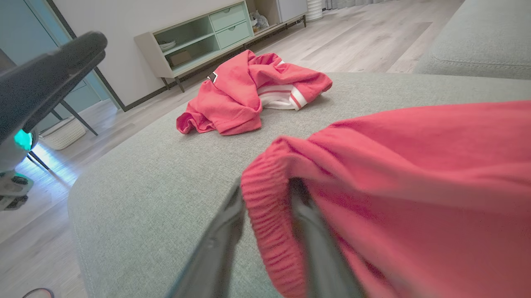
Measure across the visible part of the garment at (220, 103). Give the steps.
Actual size: about 19.5 cm
Edge pixels: (176, 124), (300, 67)
Size in pixels = sqrt((300 - 176)^2 + (124 - 67)^2) = 136 px
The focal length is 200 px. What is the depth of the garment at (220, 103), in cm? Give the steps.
Distance from the camera = focal length * actual size / size in pixels = 200 * 19.5 / 136 = 28.7 cm
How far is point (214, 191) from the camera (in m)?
0.202
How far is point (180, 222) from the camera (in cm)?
18.8
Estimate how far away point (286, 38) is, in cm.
240.7
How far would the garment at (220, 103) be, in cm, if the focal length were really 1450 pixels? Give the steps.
Distance from the camera = focal length * actual size / size in pixels = 1450 * 19.5 / 136 = 207.9 cm
